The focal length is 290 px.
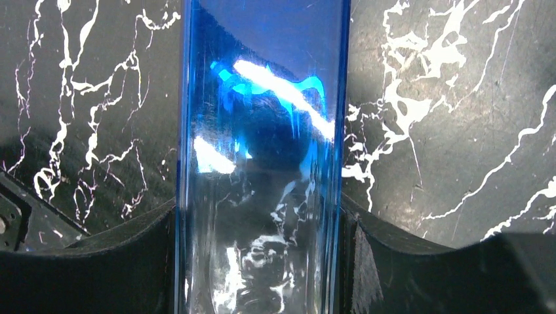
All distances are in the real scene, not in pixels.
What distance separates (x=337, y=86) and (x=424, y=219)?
12.6cm

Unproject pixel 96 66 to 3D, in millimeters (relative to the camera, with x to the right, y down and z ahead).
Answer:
(-144, -74, 222)

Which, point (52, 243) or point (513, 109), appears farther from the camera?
point (52, 243)

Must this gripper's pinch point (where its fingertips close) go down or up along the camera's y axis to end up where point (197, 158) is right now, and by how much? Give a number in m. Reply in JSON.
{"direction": "up", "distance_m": 0.018}

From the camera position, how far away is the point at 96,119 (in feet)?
0.77

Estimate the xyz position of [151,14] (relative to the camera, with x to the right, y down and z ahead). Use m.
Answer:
(-0.089, -0.103, 0.198)

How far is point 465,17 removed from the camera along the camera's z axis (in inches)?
5.91

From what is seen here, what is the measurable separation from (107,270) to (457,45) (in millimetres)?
186

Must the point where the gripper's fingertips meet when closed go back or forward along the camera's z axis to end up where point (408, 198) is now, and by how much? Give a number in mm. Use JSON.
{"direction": "forward", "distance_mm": 32}

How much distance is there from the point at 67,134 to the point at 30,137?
1.83 inches

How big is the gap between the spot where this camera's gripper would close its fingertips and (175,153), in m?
0.10

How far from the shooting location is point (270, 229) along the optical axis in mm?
103

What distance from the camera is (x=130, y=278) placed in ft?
0.23

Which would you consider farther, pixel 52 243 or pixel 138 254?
pixel 52 243

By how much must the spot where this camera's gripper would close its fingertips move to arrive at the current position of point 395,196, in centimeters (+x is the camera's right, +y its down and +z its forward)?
(8.3, 0.6, 3.3)

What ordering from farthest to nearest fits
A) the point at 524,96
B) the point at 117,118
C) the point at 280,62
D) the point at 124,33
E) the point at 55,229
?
the point at 55,229 > the point at 117,118 > the point at 124,33 > the point at 524,96 > the point at 280,62

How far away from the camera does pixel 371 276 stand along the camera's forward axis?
0.08 meters

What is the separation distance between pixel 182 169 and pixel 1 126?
0.28 metres

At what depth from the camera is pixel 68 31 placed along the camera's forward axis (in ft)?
0.72

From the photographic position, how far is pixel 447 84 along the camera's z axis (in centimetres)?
16.0

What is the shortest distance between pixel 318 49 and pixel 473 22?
0.11m

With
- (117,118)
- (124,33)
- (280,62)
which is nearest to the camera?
(280,62)

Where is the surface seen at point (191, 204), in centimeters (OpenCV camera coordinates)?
(-3.2, 1.6, 10.3)

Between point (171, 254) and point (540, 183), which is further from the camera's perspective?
point (540, 183)

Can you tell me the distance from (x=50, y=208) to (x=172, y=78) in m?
0.20

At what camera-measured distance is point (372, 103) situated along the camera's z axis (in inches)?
6.82

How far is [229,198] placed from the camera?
4.04 inches
